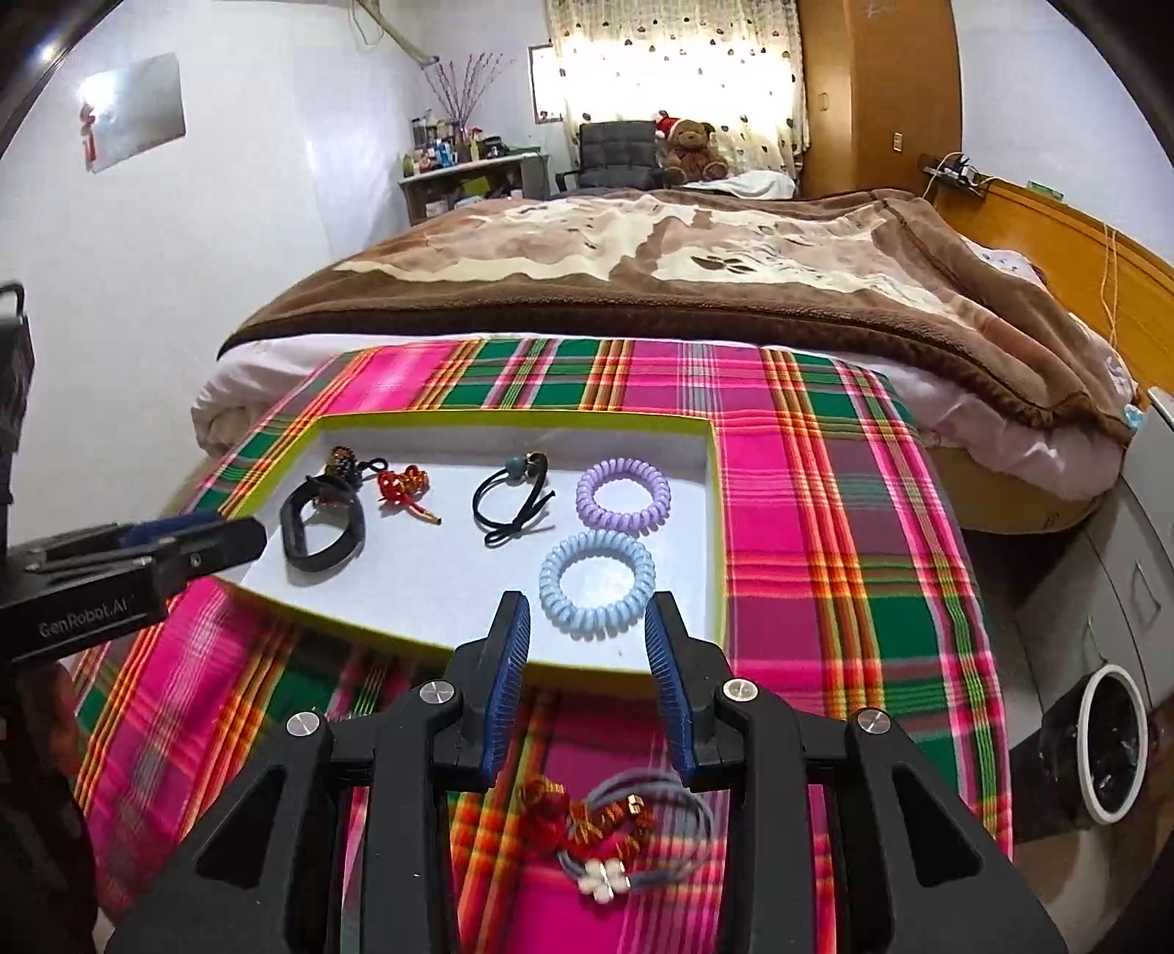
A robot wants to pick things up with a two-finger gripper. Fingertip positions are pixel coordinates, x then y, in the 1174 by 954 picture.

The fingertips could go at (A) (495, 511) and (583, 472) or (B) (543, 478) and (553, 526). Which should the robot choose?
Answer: A

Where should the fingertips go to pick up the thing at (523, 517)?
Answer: [[515, 495], [571, 480]]

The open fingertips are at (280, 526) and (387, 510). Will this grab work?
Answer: Yes

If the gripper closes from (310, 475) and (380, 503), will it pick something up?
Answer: No

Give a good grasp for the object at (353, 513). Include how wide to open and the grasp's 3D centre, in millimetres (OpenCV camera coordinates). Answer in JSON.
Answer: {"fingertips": [[276, 536], [387, 514]], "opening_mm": 85, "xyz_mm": [-156, 20, 243]}

